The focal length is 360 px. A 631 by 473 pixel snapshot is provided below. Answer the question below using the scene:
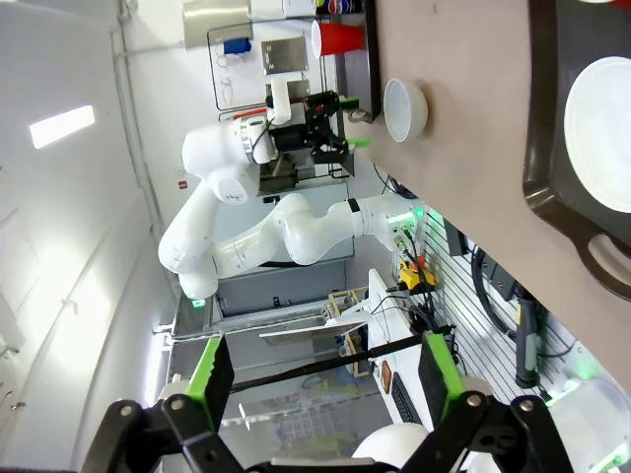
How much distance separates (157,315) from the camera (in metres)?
3.574

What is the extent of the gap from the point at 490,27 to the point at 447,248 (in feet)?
2.022

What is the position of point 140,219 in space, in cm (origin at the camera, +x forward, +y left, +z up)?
(368.2, 202.2, 28.2)

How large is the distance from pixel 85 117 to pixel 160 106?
132.6 centimetres

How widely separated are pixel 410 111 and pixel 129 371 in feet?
9.988

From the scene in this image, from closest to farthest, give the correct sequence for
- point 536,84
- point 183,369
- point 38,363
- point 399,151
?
point 536,84 < point 399,151 < point 38,363 < point 183,369

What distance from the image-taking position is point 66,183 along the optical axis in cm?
223.3

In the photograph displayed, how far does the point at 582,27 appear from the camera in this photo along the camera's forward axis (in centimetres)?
21.9

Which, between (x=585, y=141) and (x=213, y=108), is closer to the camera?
(x=585, y=141)

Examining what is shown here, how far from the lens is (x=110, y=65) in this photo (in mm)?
3227

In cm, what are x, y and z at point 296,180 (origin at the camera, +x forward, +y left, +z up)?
(469.5, 31.7, 84.3)

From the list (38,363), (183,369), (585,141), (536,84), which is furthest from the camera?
(183,369)

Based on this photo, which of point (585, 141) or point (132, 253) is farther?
point (132, 253)

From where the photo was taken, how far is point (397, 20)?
1.849ft

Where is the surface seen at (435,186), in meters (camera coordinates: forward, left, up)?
(0.604, -0.203, 0.102)

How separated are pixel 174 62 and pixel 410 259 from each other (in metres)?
3.993

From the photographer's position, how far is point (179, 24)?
11.504 feet

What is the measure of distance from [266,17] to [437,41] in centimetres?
412.8

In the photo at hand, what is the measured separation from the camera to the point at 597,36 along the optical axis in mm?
206

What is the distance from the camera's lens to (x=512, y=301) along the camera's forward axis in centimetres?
64.3

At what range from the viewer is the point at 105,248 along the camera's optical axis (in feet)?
8.967

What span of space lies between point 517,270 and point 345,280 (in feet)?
15.624

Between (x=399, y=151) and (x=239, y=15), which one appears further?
(x=239, y=15)
